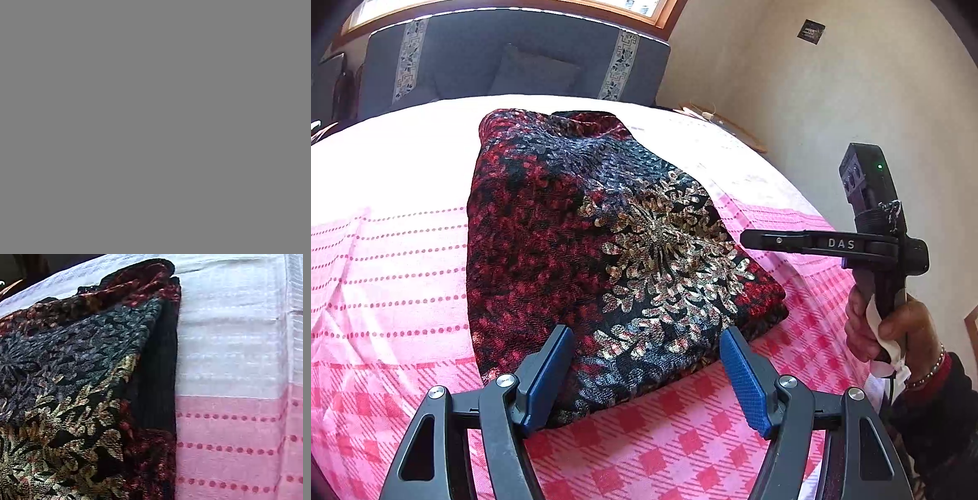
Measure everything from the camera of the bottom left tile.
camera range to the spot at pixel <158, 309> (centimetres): 21.7
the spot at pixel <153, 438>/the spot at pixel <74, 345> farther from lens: spot at pixel <74, 345>
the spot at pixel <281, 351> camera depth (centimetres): 17.1
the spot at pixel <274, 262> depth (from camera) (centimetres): 26.2
